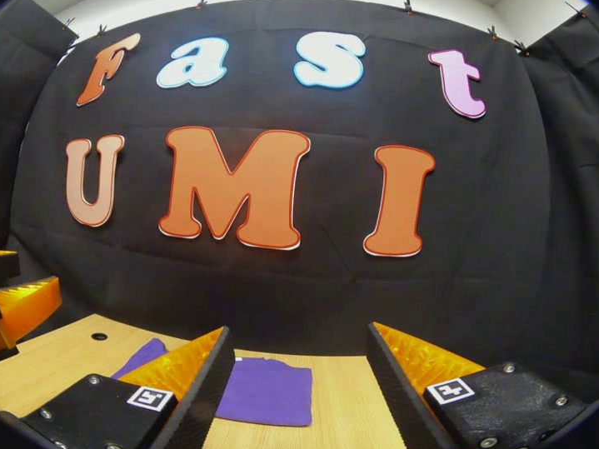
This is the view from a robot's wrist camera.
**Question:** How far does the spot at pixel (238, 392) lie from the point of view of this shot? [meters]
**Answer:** Estimated at 0.484 meters.

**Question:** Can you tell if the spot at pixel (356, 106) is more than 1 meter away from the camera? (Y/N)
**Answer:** N

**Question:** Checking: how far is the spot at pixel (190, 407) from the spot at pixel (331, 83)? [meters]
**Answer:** Roughly 0.709 meters.

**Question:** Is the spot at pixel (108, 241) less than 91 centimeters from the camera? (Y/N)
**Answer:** Y

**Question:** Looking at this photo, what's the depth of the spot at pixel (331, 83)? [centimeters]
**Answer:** 58.3 centimeters or so.

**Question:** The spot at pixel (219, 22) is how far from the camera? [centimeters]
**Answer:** Depth: 58.8 centimeters.

